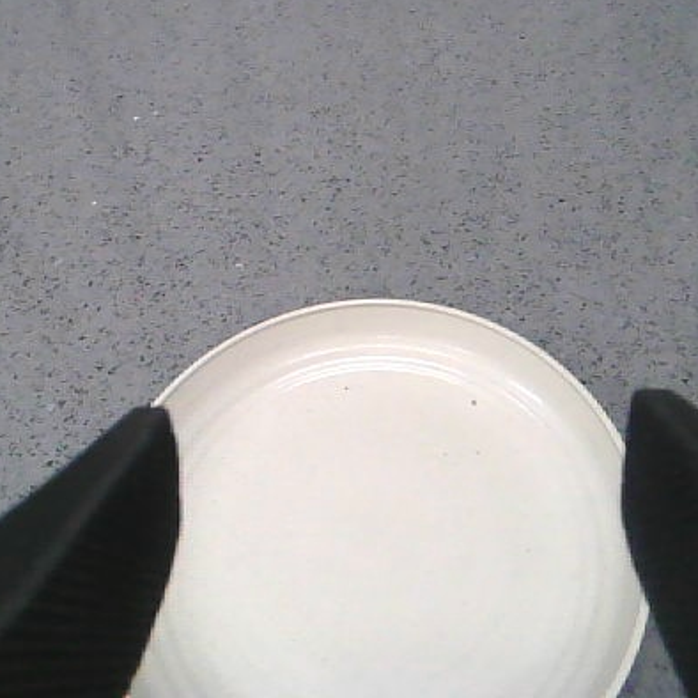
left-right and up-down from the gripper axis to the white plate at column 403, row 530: right 4 mm, then down 155 mm
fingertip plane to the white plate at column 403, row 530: 169 mm
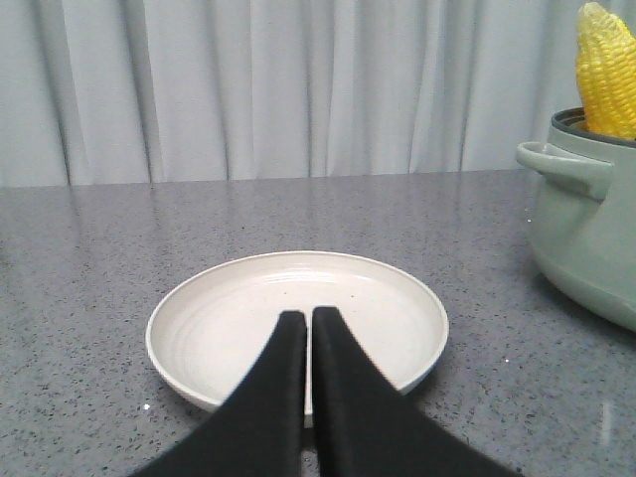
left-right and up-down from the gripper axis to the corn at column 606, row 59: right 198 mm, then up 49 mm
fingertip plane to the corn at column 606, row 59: 233 mm
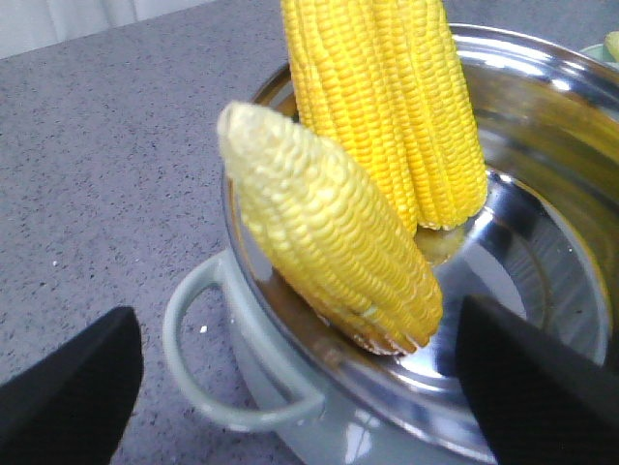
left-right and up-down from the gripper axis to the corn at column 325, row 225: right 8 mm, then up 17 mm
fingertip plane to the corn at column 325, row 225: 28 mm
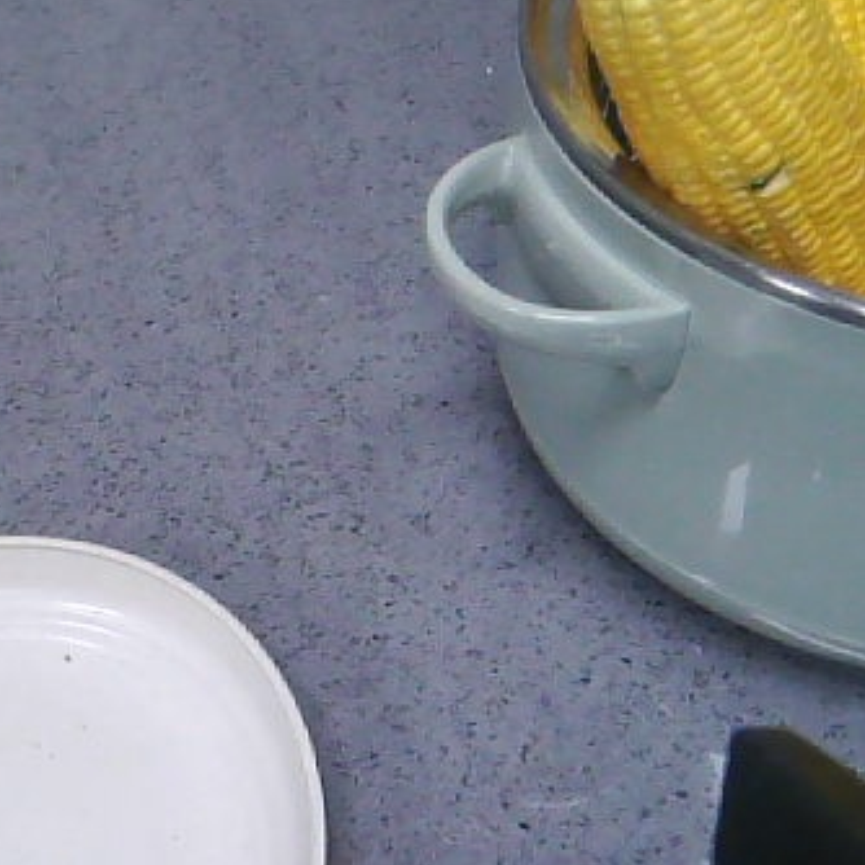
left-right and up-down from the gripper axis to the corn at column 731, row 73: right 81 mm, then up 57 mm
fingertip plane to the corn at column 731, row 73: 171 mm
